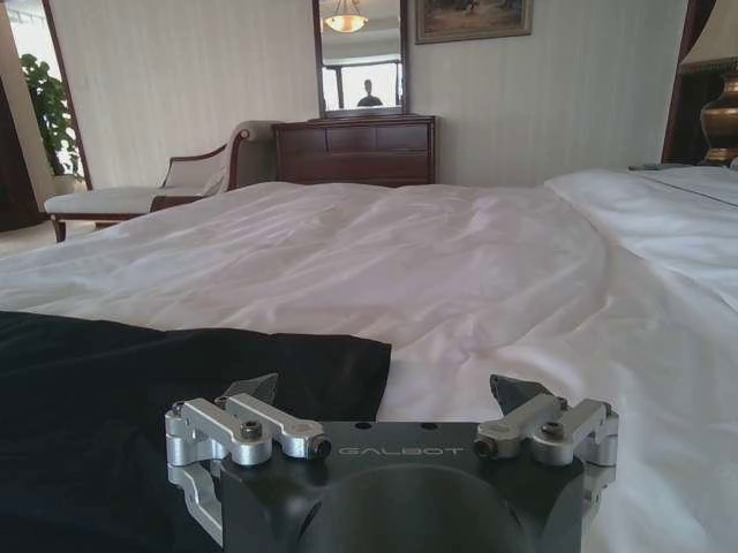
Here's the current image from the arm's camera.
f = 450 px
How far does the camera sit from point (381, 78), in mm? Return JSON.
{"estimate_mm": 3396}

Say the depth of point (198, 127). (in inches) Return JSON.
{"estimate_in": 151.9}

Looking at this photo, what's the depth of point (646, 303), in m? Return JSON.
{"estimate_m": 0.557}

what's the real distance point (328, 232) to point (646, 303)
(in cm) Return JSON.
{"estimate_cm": 61.0}

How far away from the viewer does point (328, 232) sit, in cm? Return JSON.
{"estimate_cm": 97.1}

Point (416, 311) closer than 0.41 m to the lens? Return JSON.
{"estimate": false}

